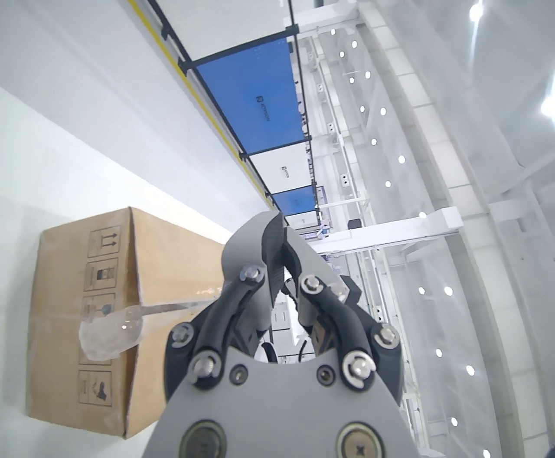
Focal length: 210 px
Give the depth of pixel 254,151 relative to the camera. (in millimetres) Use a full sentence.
The estimated depth of pixel 254,151 from the camera is 3139 millimetres.
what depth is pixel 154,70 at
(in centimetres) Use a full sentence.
The estimated depth of pixel 154,70 from the camera is 149.0 centimetres.
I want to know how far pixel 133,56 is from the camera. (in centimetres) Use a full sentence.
From the viewpoint of this photo, pixel 133,56 is 129.5 centimetres away.
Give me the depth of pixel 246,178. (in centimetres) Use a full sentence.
Pixel 246,178 has a depth from the camera of 333.0 centimetres.
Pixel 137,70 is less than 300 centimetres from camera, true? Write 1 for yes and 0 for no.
1
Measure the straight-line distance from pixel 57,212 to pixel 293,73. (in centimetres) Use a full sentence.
A string stretched from pixel 57,212 to pixel 293,73 would measure 247.6 centimetres.
